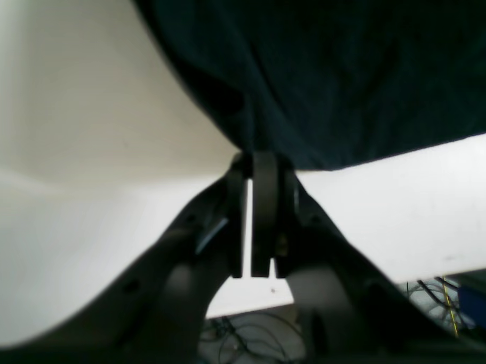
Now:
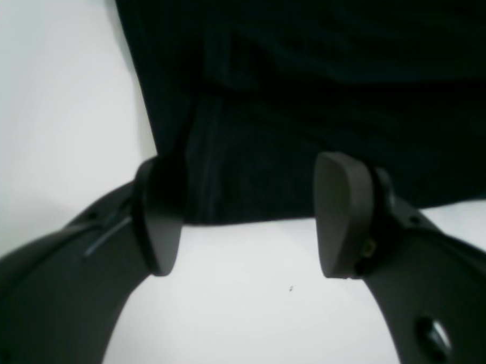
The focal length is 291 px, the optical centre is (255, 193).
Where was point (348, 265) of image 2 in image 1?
on the gripper
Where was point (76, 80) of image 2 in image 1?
out of view
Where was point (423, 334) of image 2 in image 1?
on the gripper
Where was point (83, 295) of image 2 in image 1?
on the gripper
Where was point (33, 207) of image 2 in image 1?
out of view
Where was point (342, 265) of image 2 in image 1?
on the gripper
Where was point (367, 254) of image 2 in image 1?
on the gripper
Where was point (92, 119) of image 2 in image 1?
out of view
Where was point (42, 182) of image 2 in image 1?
out of view
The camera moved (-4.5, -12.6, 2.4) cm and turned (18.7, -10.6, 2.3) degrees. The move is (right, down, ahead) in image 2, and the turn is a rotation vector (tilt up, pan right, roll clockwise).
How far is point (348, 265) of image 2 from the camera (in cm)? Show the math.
In image 1: it moves with the camera, so can't triangulate
Estimated depth: about 8.8 cm
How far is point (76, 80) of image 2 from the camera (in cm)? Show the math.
In image 1: out of view, so can't triangulate
Estimated depth: about 25.0 cm
